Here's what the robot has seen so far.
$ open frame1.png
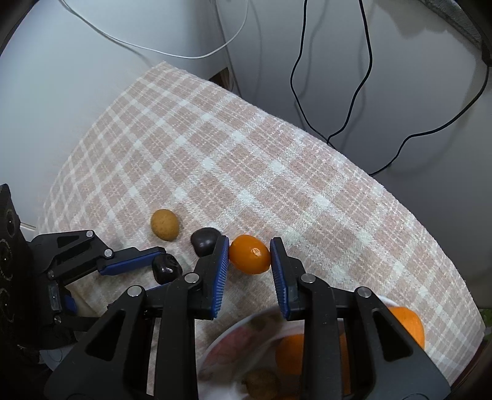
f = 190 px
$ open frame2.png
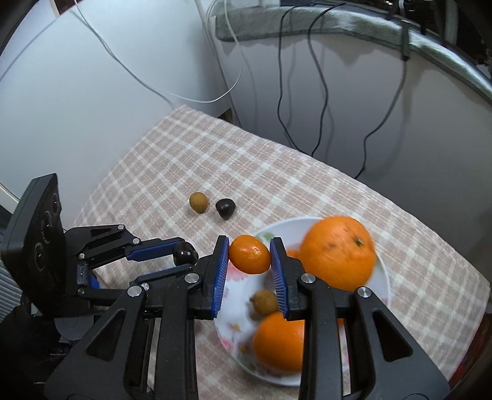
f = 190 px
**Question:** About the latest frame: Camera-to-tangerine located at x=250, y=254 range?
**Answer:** Seen from the camera, the tangerine located at x=250, y=254 lies at a depth of 11.8 centimeters.

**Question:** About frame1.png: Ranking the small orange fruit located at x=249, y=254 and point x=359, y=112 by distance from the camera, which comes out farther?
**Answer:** Of the small orange fruit located at x=249, y=254 and point x=359, y=112, the one with the larger depth is point x=359, y=112.

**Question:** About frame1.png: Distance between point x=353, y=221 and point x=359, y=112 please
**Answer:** A string stretched from point x=353, y=221 to point x=359, y=112 would measure 24.3 centimeters.

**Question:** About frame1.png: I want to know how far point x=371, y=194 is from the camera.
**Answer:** Measured from the camera, point x=371, y=194 is 14.4 centimeters away.

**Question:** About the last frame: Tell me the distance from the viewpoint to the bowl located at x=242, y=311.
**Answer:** Relative to the camera, the bowl located at x=242, y=311 sits at a depth of 17.0 centimeters.

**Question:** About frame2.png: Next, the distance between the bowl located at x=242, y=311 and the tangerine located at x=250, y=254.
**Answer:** Straight-line distance, the bowl located at x=242, y=311 to the tangerine located at x=250, y=254: 9.7 centimeters.

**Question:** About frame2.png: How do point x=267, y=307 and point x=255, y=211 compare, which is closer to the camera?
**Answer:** Comparing point x=267, y=307 with point x=255, y=211, the nearer to the camera is point x=267, y=307.

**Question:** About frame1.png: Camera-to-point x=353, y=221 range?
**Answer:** The depth of point x=353, y=221 is 14.0 centimeters.

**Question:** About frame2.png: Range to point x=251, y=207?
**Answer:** From where the picture was taken, point x=251, y=207 is about 24.9 centimeters away.

